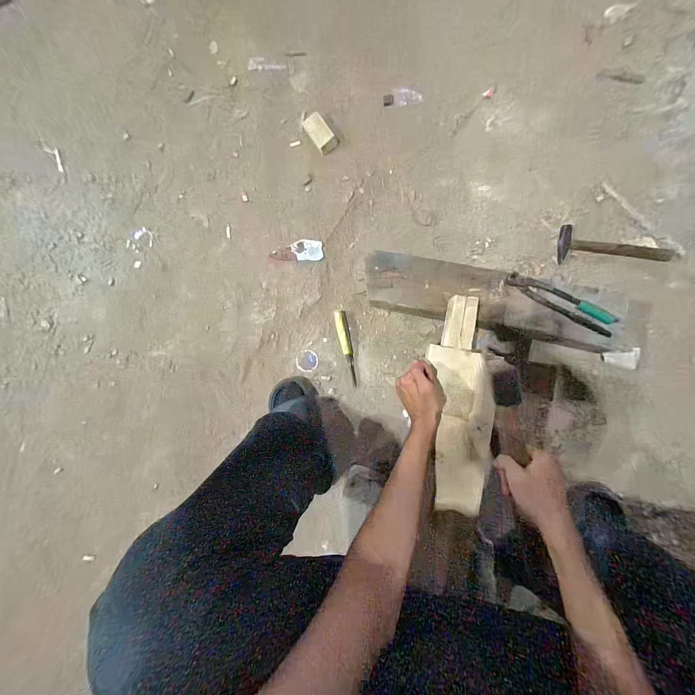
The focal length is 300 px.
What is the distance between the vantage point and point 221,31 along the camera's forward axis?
87.1 cm

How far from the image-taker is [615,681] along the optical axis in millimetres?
303

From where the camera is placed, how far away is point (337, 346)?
0.733 m

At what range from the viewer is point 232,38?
0.867 meters

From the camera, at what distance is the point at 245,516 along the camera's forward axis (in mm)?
360

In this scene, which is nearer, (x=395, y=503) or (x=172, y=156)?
(x=395, y=503)

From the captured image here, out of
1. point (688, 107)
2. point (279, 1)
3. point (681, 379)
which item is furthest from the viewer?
point (279, 1)

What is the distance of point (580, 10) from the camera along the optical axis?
76.1cm

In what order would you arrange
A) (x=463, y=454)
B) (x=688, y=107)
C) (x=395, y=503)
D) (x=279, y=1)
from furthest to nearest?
(x=279, y=1), (x=688, y=107), (x=463, y=454), (x=395, y=503)

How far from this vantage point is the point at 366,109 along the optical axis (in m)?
0.762

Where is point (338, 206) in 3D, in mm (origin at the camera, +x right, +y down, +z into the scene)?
(-23, -364, 767)

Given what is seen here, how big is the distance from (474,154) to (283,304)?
23.72 inches

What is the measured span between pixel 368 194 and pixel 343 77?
31.7 cm

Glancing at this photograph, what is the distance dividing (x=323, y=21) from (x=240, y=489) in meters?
1.131

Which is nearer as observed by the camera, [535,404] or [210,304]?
[535,404]

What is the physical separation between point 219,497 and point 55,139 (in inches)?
45.63

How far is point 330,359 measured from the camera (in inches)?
28.97

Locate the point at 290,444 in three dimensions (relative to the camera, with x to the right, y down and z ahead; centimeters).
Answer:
(-8.8, 15.0, 46.1)

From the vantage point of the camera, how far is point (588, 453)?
2.071 feet

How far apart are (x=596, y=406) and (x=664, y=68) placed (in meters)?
0.827

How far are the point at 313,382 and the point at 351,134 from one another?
0.640 metres

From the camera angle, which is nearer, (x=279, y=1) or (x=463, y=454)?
(x=463, y=454)

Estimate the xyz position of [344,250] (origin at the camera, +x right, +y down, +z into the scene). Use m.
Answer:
(-0.009, -0.247, 0.757)
